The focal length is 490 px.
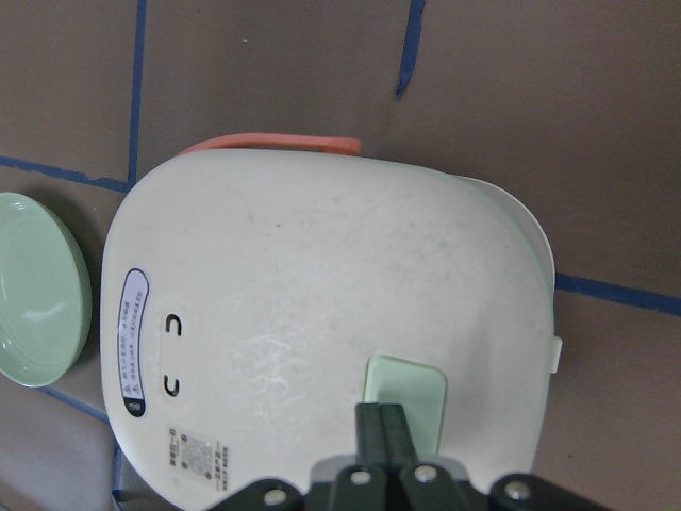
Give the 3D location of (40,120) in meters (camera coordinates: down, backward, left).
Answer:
(-0.131, -0.488, 0.305)

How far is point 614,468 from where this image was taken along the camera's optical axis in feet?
1.00

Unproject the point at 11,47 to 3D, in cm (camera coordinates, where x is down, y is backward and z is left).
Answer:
(-20.7, -49.3, 34.0)

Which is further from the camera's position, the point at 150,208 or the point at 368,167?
the point at 150,208

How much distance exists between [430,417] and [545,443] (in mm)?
209

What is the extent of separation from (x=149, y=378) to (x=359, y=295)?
0.332 ft

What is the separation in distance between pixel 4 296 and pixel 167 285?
473mm

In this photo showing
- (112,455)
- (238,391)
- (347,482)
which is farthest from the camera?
(112,455)

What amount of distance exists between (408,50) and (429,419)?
9.96 inches

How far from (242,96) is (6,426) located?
50.4 centimetres

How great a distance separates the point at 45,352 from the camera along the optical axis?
1.717 feet

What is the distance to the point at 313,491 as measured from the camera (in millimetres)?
115

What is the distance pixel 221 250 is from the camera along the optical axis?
0.18 m

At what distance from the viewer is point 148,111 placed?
1.399 ft

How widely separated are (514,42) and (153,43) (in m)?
0.29

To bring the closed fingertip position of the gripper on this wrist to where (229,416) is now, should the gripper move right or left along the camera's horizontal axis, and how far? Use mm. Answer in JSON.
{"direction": "left", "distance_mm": 55}

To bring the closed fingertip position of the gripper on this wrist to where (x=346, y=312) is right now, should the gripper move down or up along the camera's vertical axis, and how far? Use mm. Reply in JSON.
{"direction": "up", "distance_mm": 41}

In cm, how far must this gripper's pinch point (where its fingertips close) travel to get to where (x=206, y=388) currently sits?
7.0

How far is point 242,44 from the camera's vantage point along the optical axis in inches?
14.88

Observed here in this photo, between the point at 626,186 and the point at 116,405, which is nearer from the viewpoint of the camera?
the point at 116,405

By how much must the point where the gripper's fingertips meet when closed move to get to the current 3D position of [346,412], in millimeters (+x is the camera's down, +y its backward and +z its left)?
(-7, -4, 11)

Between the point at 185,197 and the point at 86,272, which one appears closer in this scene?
the point at 185,197

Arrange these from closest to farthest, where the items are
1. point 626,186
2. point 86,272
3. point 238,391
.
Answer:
point 238,391 < point 626,186 < point 86,272

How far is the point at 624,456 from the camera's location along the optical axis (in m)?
0.30

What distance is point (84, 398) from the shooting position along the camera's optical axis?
51.4cm

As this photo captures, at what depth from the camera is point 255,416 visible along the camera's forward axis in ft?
0.59

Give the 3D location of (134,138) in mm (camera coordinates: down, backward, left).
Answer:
(-101, -437, 189)
